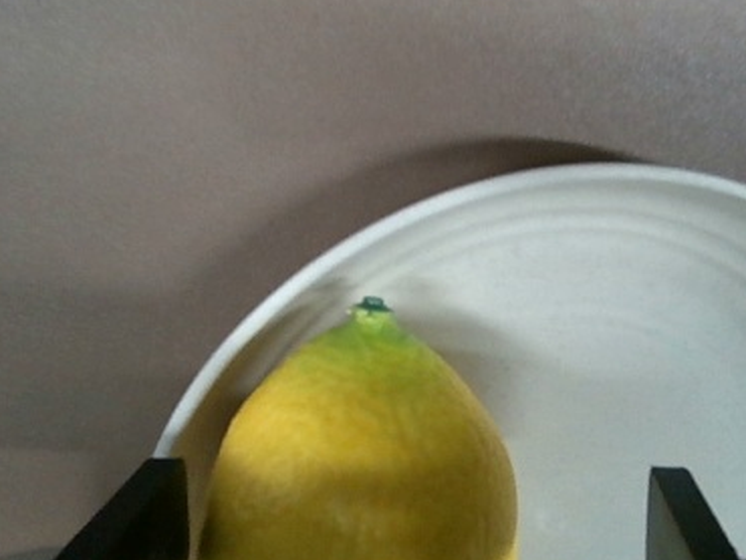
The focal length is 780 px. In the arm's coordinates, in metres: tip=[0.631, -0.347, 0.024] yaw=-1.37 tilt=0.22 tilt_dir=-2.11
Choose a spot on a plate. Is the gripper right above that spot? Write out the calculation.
Plate: at (638, 319)
Spot straight below the gripper: (419, 503)
Error right in the image: about 0.056 m
Error up in the image: about 0.028 m
Image right, in the arm's axes = (cos(yaw), sin(yaw)) = (cos(-1.37), sin(-1.37)) = (0.199, -0.980)
Image up, in the arm's axes = (-sin(yaw), cos(yaw)) = (0.980, 0.199)
Move = error right * image right + error up * image up = 0.056 * (0.199, -0.980) + 0.028 * (0.980, 0.199) = (0.039, -0.049) m
New position = tip + move = (0.631, -0.347) + (0.039, -0.049) = (0.670, -0.396) m
Distance to move = sqrt(0.039^2 + (-0.049)^2) = 0.063 m
Lined up (within 0.02 m)? 0.063 >= 0.02, so no
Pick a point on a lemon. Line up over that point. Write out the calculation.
Lemon: at (355, 552)
Spot straight below the gripper: (419, 503)
Error right in the image: about -0.013 m
Error up in the image: about 0.015 m (as if seen from straight overhead; perspective puts the point's pixel below the landing spot)
Image right, in the arm's axes = (cos(yaw), sin(yaw)) = (cos(-1.37), sin(-1.37)) = (0.199, -0.980)
Image up, in the arm's axes = (-sin(yaw), cos(yaw)) = (0.980, 0.199)
Move = error right * image right + error up * image up = -0.013 * (0.199, -0.980) + 0.015 * (0.980, 0.199) = (0.012, 0.016) m
New position = tip + move = (0.631, -0.347) + (0.012, 0.016) = (0.643, -0.331) m
Distance to move = sqrt(0.012^2 + 0.016^2) = 0.02000 m
Already lined up (within 0.02 m)? 0.02000 >= 0.02, so no
